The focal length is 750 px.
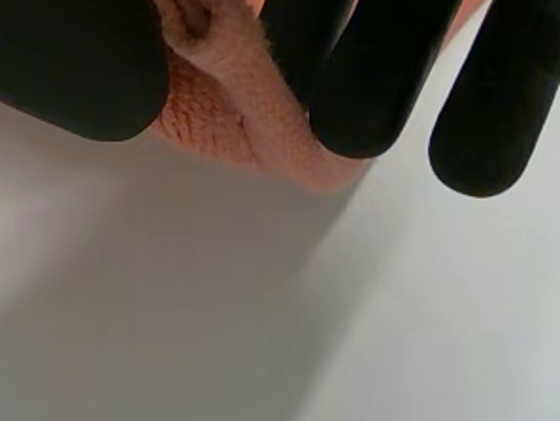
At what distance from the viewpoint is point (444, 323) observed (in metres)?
0.263

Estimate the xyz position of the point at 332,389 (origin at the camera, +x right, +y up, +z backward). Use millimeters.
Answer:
(16, -55, -231)

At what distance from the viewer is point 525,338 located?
27.8cm

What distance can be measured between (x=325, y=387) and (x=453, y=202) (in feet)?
0.342

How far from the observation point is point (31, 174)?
0.714ft

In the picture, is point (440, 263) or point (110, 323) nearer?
point (110, 323)

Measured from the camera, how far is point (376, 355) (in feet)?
0.800

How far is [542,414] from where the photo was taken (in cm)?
26.4

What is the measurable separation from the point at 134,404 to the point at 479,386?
120 mm

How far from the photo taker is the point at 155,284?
0.719 ft

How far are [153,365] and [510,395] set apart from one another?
12.7cm

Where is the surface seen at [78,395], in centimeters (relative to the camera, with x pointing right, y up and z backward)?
(-5.4, -4.9, -19.7)

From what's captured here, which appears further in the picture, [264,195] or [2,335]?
[264,195]

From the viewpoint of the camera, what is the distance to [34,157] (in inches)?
8.70

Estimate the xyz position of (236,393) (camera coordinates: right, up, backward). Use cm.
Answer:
(-1.3, -5.2, -21.7)

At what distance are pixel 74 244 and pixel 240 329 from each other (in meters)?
0.055

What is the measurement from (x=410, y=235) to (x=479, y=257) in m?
0.032

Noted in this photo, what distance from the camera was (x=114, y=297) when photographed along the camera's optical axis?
212 millimetres

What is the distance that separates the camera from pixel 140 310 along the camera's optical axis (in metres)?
0.214

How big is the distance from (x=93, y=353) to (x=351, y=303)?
8.8cm
